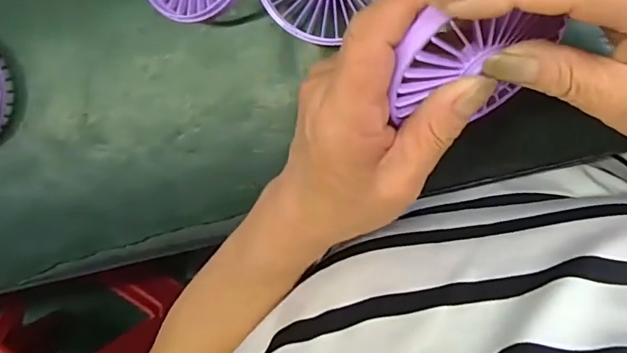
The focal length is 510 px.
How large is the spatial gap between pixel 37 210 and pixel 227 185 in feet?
0.440

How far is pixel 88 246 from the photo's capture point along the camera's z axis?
0.386 m

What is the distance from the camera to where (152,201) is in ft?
1.209

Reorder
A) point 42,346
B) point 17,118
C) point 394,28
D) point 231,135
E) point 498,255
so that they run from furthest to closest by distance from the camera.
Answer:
point 42,346, point 17,118, point 231,135, point 498,255, point 394,28

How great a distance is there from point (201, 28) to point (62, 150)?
5.15 inches

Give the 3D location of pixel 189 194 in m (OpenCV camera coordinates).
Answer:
(-0.079, 0.010, 0.362)

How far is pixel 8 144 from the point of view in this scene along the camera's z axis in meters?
0.395

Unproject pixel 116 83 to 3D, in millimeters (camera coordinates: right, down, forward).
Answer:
(-127, -64, 362)

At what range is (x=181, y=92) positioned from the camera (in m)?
0.350

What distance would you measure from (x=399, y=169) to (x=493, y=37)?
2.63 inches

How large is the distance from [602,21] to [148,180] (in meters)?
0.303

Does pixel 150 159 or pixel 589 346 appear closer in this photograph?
pixel 589 346

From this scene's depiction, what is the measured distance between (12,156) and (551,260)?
36.2 cm

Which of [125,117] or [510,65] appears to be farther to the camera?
[125,117]

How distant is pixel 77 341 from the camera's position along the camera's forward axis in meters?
1.268

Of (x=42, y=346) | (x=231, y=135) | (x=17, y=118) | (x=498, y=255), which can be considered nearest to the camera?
(x=498, y=255)

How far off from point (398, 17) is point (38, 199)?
31.5cm

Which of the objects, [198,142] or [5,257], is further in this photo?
[5,257]

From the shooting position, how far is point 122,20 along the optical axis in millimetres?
355

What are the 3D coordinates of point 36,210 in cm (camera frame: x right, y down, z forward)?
(-18.5, 2.0, 39.4)

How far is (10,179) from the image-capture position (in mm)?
398

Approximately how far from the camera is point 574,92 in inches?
6.92

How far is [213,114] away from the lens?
35.1 cm
